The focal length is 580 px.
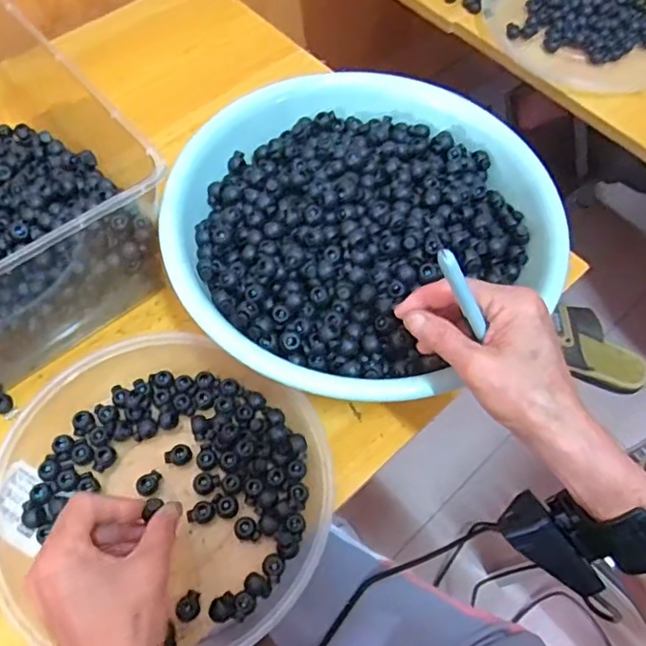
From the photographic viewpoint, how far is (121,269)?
45.2 cm

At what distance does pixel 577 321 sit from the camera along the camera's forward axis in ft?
3.464

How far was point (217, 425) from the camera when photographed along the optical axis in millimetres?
440

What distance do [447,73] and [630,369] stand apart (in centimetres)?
64.3

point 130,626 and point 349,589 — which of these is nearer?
point 130,626

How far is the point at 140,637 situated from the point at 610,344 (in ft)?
3.246

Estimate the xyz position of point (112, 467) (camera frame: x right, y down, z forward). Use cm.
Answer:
(-16.1, 11.0, 44.1)

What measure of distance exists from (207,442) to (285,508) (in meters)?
0.079

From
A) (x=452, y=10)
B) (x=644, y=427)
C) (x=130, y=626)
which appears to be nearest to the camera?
(x=130, y=626)

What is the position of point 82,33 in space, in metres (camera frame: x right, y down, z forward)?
(-0.274, -0.329, 0.666)

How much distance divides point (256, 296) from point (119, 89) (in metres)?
0.377

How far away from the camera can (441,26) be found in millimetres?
724

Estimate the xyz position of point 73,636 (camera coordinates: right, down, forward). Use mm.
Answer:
(-127, 160, 292)

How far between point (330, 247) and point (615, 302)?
4.004 ft

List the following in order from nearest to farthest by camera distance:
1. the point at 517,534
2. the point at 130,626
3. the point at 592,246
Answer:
the point at 130,626, the point at 517,534, the point at 592,246

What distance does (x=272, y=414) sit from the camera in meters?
0.453

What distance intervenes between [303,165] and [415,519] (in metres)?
0.649

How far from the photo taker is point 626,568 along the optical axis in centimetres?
32.9

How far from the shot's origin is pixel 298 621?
1.597 ft

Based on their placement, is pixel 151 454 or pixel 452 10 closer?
pixel 151 454

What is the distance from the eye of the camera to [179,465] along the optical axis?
43.6 centimetres

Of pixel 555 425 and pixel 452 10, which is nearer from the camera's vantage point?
pixel 555 425

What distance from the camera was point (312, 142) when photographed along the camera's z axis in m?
0.512
